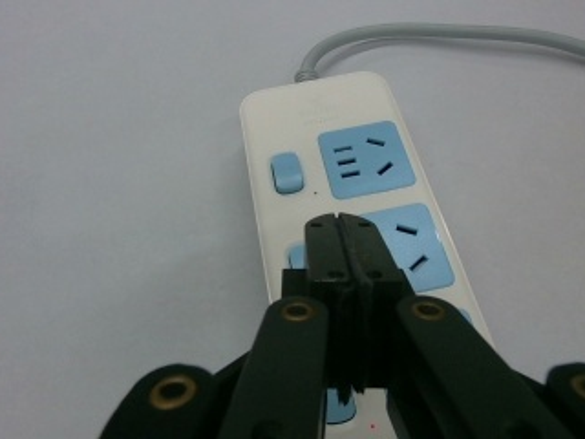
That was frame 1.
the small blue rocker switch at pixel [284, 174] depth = 6.3 inches
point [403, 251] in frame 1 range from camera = 5.6 inches
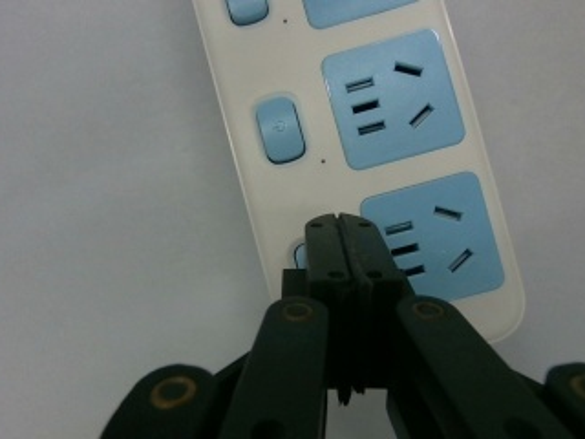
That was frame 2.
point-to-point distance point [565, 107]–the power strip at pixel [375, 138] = 3.1 inches
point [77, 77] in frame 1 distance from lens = 9.4 inches
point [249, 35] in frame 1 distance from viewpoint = 9.7 inches
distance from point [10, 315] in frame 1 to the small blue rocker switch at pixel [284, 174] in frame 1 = 5.3 inches
